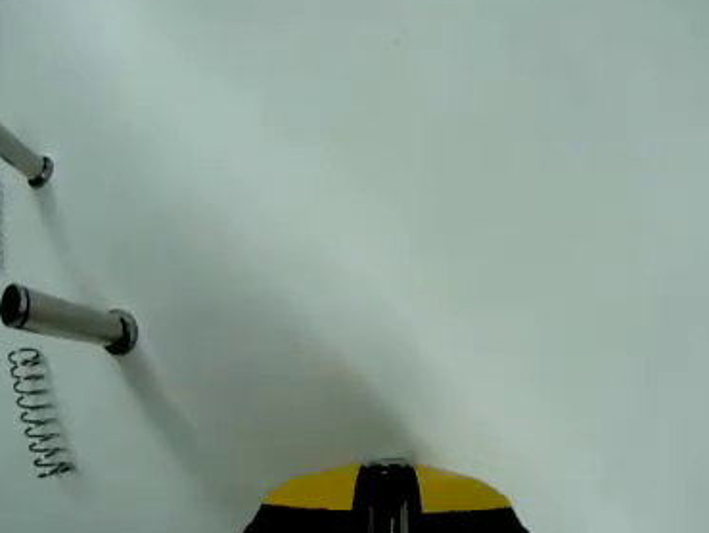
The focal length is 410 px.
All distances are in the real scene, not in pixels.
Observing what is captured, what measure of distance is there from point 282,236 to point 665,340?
15.5cm

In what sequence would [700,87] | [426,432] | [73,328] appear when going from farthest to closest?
[700,87] → [426,432] → [73,328]

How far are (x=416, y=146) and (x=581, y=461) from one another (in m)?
0.133

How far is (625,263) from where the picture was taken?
134 mm

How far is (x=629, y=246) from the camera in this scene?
0.445 ft

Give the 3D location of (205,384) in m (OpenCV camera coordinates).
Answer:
(-0.051, 0.039, 0.126)

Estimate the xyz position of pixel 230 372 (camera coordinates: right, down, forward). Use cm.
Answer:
(-4.2, 3.5, 12.7)

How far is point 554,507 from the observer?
11.1cm

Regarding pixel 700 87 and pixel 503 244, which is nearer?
pixel 503 244

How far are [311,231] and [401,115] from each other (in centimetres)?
5.9

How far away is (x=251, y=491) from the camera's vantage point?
116mm

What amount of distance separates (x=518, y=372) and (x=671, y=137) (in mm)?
150

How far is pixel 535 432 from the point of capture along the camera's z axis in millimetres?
119

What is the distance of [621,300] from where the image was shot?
0.130 m

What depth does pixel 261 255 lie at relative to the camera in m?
0.138

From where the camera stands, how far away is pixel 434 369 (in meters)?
0.126

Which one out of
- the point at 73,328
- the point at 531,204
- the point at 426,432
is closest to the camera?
the point at 73,328

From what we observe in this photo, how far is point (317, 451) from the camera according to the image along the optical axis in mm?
120

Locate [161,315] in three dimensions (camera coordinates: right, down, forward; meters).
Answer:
(-0.070, 0.017, 0.133)

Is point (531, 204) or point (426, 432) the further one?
point (531, 204)

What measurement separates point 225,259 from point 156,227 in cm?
3.4

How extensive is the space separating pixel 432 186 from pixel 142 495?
0.515 feet
